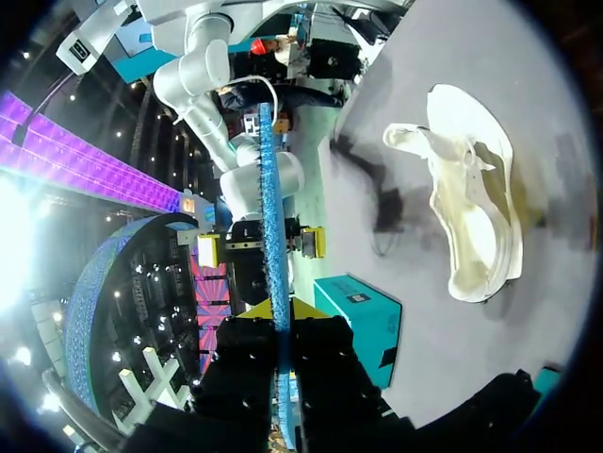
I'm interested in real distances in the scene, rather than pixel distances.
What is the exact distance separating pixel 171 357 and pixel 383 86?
7031mm

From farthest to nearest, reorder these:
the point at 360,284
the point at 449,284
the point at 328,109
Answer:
the point at 328,109, the point at 360,284, the point at 449,284

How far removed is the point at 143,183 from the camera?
12.474 feet

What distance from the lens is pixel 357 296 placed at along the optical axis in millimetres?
517

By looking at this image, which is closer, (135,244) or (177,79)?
(177,79)

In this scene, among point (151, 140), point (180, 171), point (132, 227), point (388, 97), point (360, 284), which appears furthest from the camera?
point (180, 171)

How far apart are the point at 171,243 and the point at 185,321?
8.575ft

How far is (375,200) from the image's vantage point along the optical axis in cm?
51.0

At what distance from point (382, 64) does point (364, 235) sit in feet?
1.64

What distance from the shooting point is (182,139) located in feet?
18.51

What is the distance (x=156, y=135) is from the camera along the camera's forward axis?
4468 millimetres

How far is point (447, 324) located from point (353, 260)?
447 mm

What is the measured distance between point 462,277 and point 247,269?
0.860ft

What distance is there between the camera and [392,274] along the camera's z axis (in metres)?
0.45

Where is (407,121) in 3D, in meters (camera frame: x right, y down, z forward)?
(0.233, -0.216, 0.321)

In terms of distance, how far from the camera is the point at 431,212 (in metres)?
0.30

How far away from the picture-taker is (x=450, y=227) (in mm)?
182

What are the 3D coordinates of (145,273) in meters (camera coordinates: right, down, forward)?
(-4.009, 1.264, 4.173)

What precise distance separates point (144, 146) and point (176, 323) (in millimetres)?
5360

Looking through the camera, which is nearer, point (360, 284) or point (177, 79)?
point (177, 79)

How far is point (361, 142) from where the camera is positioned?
1.757ft

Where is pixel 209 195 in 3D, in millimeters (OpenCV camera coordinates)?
(-2938, -1052, 6439)

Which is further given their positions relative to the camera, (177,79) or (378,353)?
(378,353)
